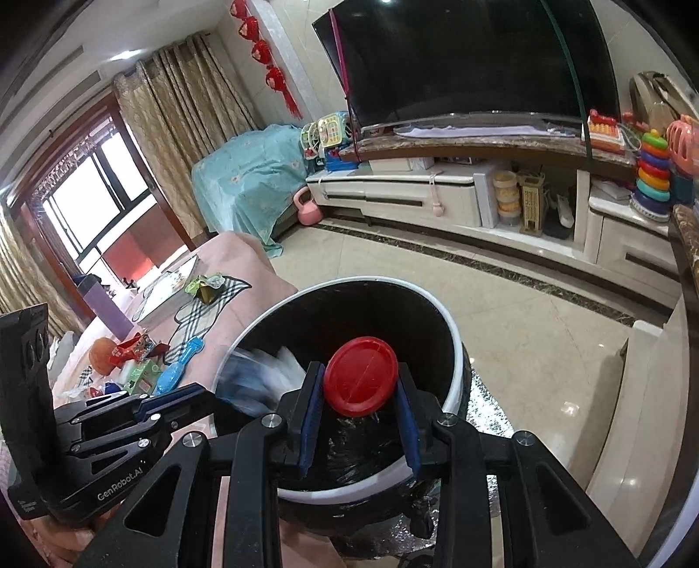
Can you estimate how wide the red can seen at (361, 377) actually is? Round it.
3 centimeters
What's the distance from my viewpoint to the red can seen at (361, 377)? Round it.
11 centimeters
